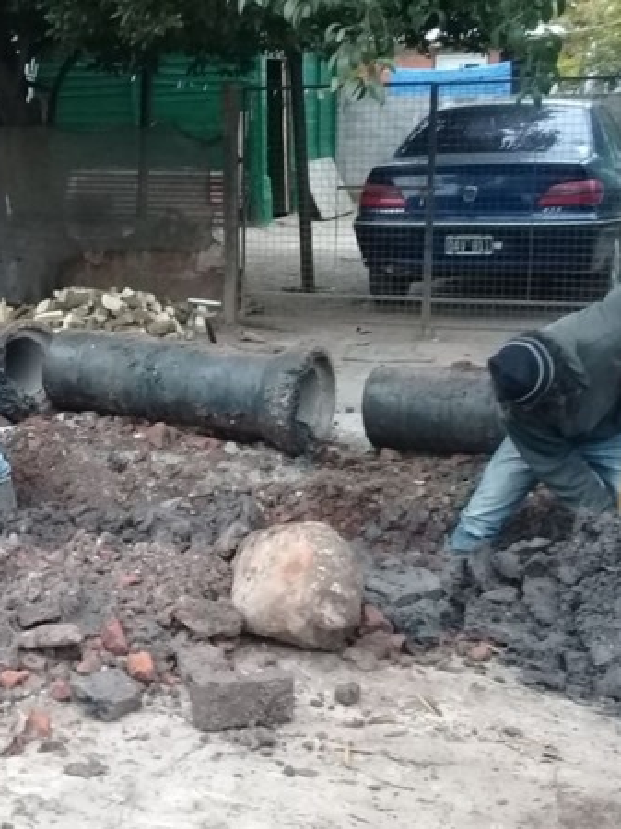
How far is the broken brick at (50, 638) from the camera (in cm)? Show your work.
Edge pixels: (16, 639), (83, 633)
Real size ≈ 23.8 cm
Size in the image = sqrt((83 - 16)^2 + (639 - 633)^2) = 67 px
Focal length ≈ 1470 px
Depth = focal length * real size / size in the image = 1470 * 23.8 / 67 = 522.2 cm
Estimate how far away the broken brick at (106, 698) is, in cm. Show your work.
Edge pixels: (72, 694), (143, 694)
Real size ≈ 23.7 cm
Size in the image = 143 - 72 = 71 px
Depth = focal length * real size / size in the image = 1470 * 23.7 / 71 = 490.7 cm
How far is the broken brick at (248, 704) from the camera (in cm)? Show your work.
Edge pixels: (189, 704), (294, 693)
Real size ≈ 34.7 cm
Size in the image = sqrt((294 - 189)^2 + (704 - 693)^2) = 106 px
Depth = focal length * real size / size in the image = 1470 * 34.7 / 106 = 481.2 cm
